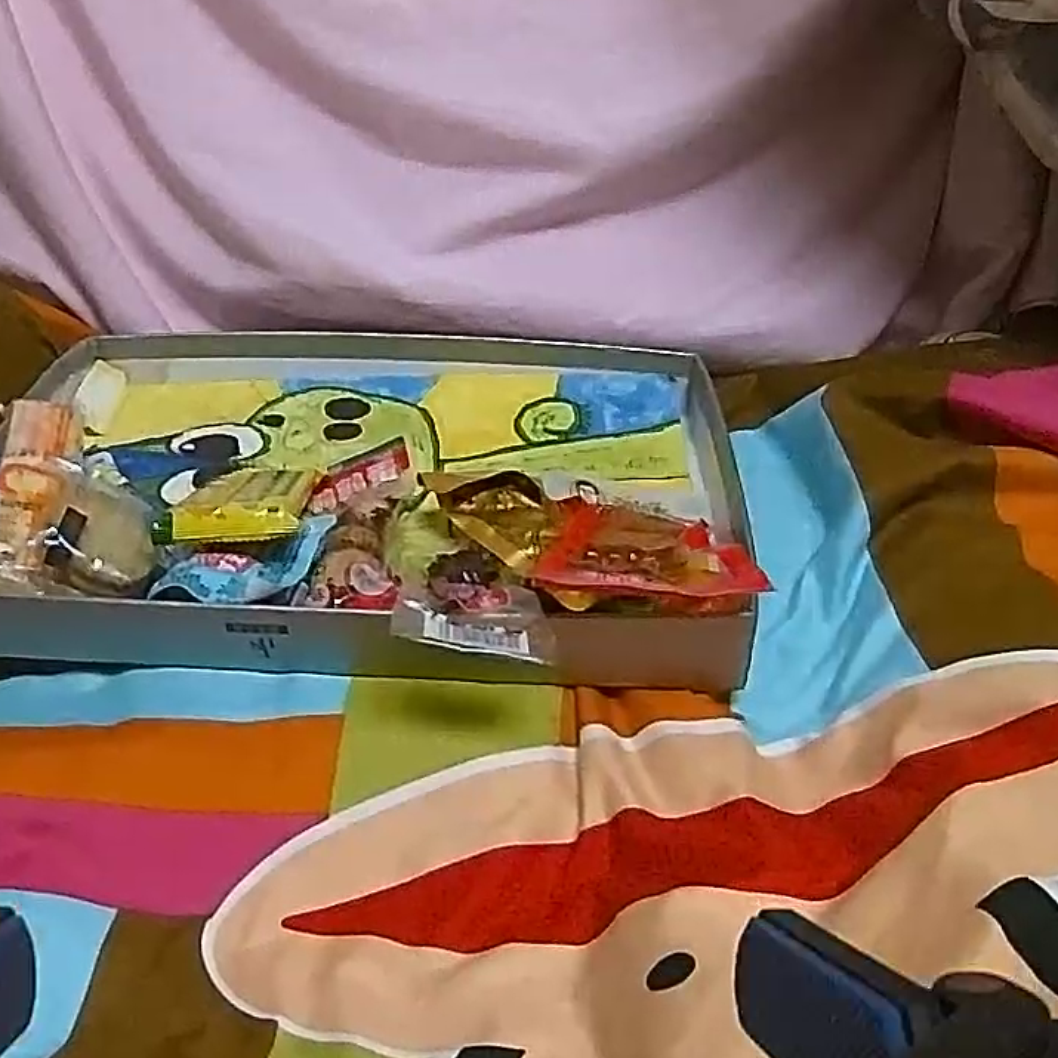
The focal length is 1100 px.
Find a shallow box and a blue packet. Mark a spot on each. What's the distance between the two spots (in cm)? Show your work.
Shallow box: pixel (563, 410), depth ~ 56.2 cm
Blue packet: pixel (225, 577), depth ~ 42.0 cm
Gap across the image ~ 18.3 cm
Depth gap = 56.2 - 42.0 = 14.2 cm
Straight-line distance = sqrt(gap across the image**2 + depth gap**2) = sqrt(18.3**2 + 14.2**2) = 23.2 cm
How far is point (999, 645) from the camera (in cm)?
34.9
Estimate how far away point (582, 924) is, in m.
0.335
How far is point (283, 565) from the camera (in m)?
0.428
